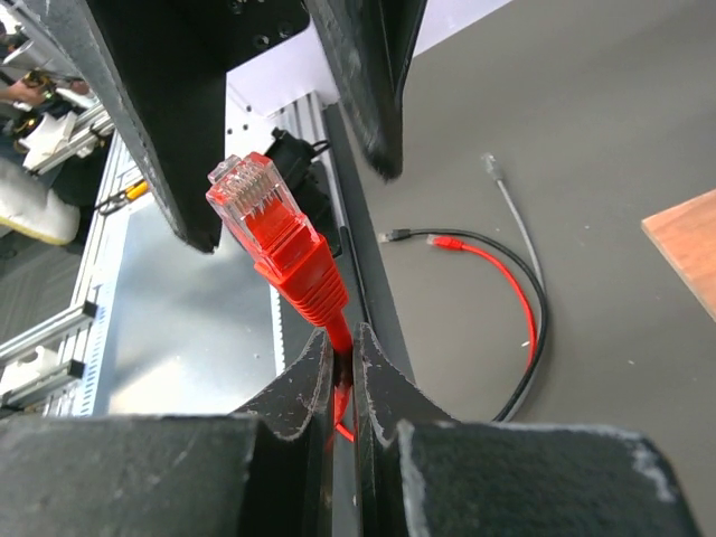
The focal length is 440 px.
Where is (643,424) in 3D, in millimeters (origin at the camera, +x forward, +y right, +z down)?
(357, 235, 125)

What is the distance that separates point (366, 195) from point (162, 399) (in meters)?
0.41

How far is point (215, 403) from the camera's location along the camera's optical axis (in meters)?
0.57

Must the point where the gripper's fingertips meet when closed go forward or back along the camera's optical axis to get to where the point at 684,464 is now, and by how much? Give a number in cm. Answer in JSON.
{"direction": "forward", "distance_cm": 18.4}

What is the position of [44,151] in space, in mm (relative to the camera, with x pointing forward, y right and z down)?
(1237, -895, -345)

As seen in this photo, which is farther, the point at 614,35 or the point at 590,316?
the point at 614,35

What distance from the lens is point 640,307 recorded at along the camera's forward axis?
0.40 m

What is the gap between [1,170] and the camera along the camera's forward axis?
1.34 meters

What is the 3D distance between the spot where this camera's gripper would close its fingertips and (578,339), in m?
0.34

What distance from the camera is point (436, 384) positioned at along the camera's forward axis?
454 mm

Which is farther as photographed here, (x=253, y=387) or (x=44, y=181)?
(x=44, y=181)

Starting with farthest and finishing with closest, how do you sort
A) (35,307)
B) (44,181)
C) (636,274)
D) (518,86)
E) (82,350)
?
(35,307) > (44,181) > (82,350) > (518,86) > (636,274)

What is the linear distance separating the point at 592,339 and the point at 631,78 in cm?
33.8

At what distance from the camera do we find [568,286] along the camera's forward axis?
438 millimetres

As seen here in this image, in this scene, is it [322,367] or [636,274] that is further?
[636,274]

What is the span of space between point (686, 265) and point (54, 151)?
1.48 metres

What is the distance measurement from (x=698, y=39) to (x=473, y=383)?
0.48 metres

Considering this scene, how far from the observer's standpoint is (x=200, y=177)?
0.404 feet

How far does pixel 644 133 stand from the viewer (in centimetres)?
48.0

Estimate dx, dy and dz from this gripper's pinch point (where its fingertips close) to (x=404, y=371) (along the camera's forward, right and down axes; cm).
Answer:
(33.3, 5.5, 8.9)

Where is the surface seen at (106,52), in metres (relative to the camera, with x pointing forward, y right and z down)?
(0.103, -0.060, -0.052)

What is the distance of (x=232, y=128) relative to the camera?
1.684ft

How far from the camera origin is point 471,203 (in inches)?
21.40

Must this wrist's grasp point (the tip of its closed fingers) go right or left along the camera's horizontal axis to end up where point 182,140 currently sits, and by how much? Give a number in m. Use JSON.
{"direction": "left", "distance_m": 0.045}

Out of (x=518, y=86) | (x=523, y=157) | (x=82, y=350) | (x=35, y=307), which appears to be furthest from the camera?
(x=35, y=307)

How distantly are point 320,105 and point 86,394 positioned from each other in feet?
2.10

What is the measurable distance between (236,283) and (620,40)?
620 mm
